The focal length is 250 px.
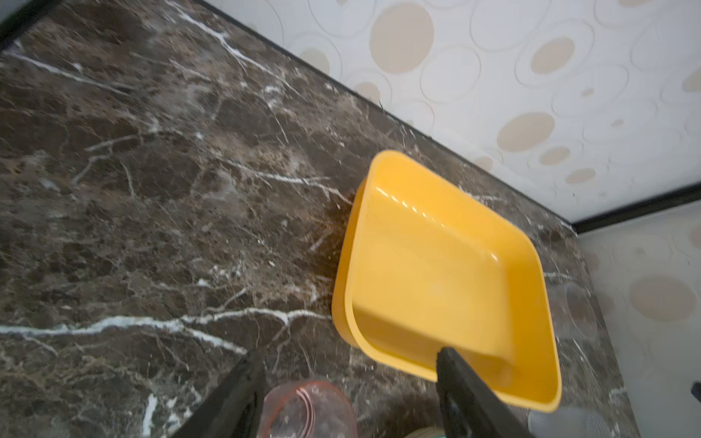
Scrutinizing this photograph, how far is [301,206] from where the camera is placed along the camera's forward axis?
0.33 metres

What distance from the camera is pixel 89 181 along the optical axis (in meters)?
0.24

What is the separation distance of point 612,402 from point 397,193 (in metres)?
0.62

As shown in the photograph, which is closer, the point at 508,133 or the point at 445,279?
the point at 445,279

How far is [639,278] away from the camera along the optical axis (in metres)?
0.65

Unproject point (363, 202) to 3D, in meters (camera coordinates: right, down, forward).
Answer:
(0.014, -0.017, 0.290)

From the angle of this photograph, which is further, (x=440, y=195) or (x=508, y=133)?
(x=508, y=133)

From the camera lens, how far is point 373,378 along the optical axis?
0.983 feet

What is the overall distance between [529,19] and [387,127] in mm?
254

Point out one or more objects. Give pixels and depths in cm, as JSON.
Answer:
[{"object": "pinkish cup", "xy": [304, 414], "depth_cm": 25.2}]

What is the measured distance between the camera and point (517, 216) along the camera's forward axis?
0.60 m

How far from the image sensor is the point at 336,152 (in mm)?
395

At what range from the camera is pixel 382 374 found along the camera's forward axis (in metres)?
0.31

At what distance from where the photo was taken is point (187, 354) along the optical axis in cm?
22.6

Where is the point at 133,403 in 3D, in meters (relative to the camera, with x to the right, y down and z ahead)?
(-0.173, 0.138, 0.200)

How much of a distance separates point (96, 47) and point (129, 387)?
33.0cm

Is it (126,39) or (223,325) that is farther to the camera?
(126,39)

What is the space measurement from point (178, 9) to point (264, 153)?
0.738ft
